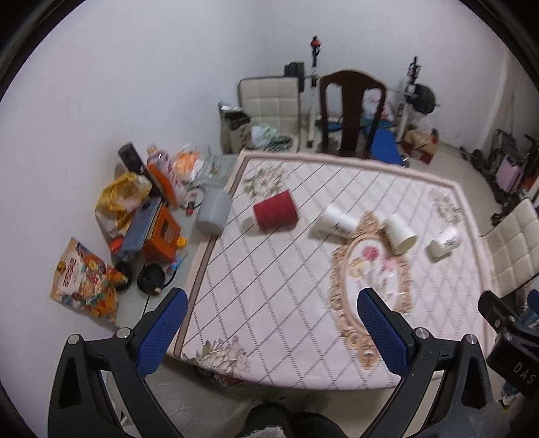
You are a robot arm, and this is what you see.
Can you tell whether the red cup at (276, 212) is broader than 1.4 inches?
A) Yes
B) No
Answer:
A) Yes
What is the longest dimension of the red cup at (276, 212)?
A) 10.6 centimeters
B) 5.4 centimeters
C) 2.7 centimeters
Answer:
A) 10.6 centimeters
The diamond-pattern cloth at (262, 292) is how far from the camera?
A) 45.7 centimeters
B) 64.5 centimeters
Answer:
A) 45.7 centimeters
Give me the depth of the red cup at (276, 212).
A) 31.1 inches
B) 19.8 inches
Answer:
B) 19.8 inches
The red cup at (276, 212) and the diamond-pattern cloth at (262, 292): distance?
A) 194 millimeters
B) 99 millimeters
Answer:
A) 194 millimeters
